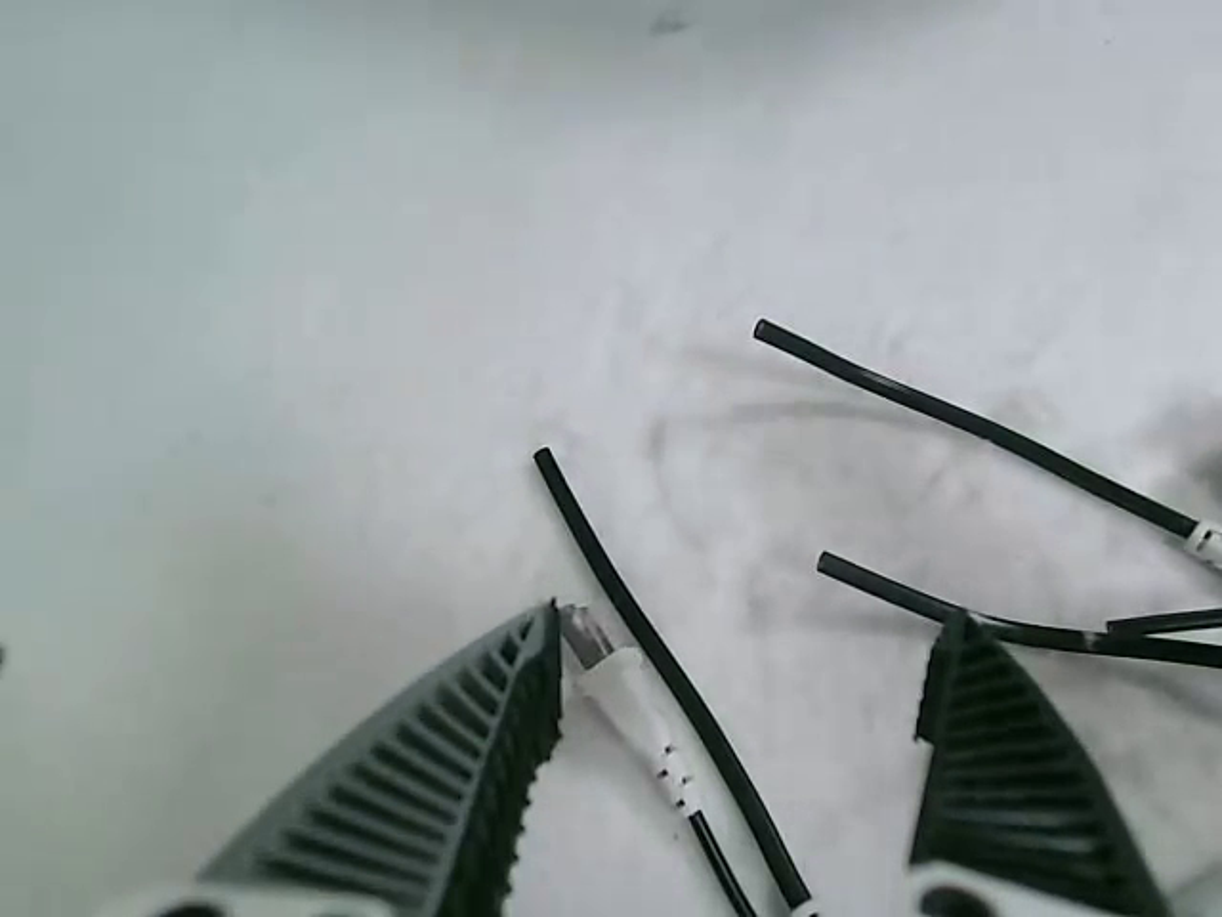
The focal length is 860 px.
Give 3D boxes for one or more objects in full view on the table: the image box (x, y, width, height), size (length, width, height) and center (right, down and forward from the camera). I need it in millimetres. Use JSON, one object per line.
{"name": "white cable connector", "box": [561, 608, 142, 210], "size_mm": [50, 15, 22], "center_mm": [5, 56, 196]}

